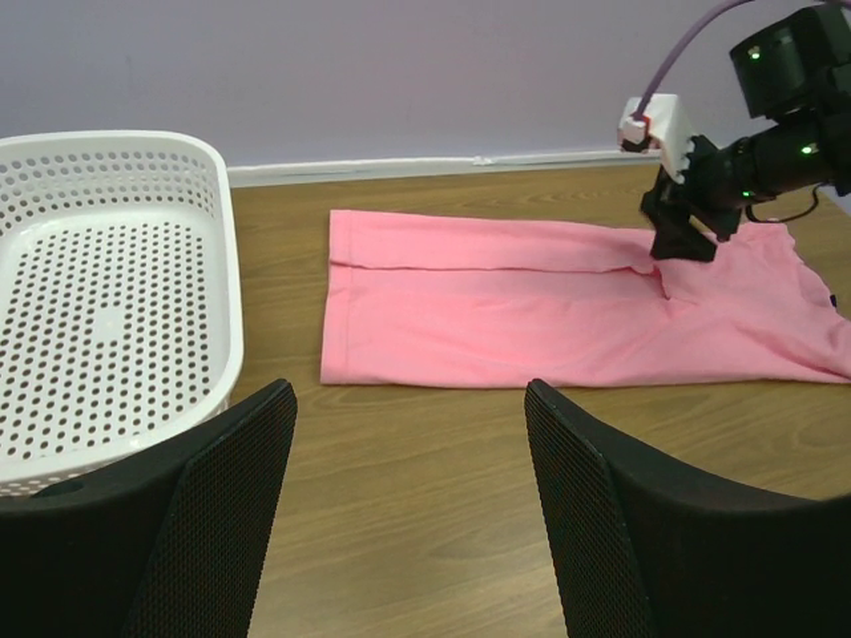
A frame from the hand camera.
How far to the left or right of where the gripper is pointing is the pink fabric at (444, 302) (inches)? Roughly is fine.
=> For the pink fabric at (444, 302): 1 in right.
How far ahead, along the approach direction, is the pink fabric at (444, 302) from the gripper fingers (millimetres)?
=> 278 mm ahead.
